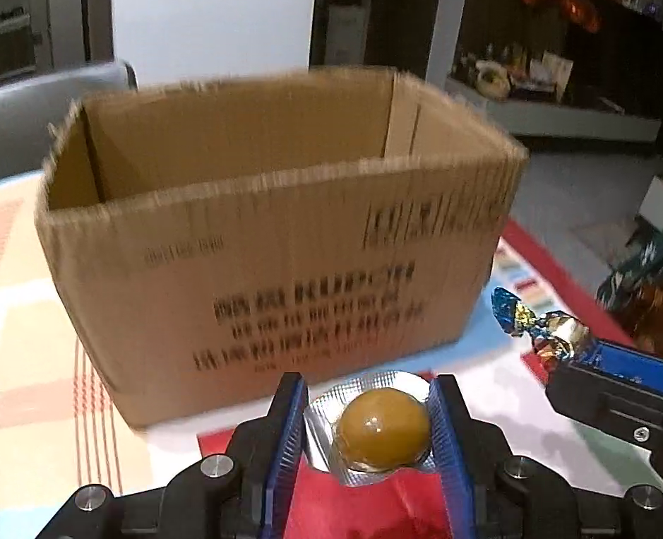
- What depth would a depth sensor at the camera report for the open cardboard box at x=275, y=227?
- 17 centimetres
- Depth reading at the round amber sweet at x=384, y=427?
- 11 centimetres
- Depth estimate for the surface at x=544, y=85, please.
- 211 centimetres
